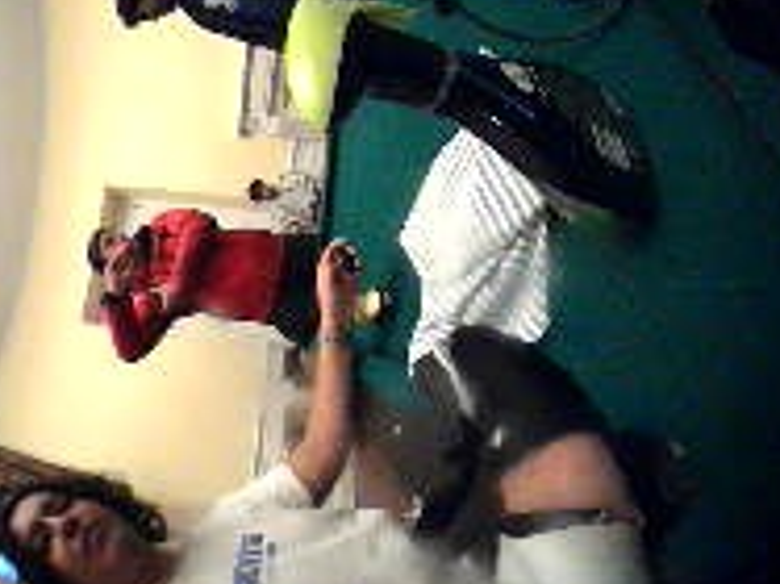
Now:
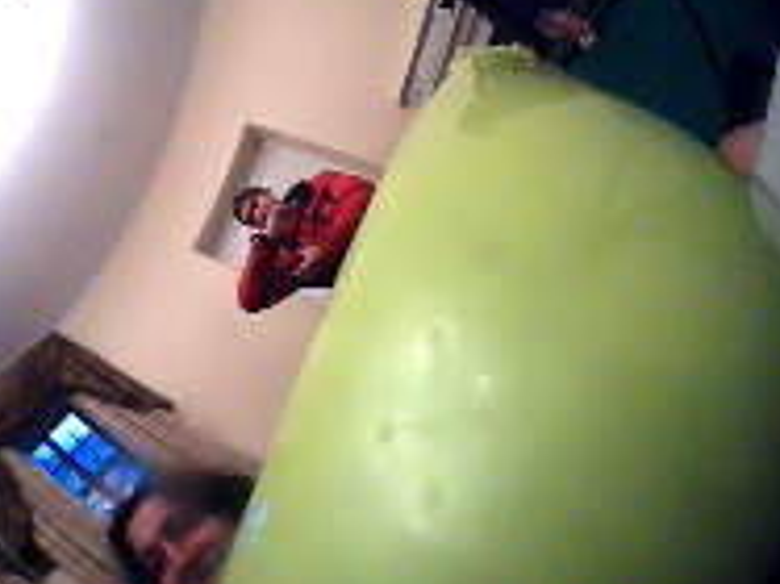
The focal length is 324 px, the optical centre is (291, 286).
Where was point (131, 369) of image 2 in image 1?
[55, 456]
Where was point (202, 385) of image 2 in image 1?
[131, 454]
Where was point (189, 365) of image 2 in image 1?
[109, 435]
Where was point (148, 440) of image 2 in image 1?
hidden
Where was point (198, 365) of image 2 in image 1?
[117, 432]
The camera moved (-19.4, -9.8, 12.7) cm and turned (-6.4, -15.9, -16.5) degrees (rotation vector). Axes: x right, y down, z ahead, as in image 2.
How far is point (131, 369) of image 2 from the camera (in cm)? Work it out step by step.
In image 1: (55, 456)
Lens distortion: too large to triangulate
Depth: about 267.9 cm
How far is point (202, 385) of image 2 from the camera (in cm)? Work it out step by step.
In image 1: (131, 454)
Lens distortion: too large to triangulate
Depth: about 262.4 cm
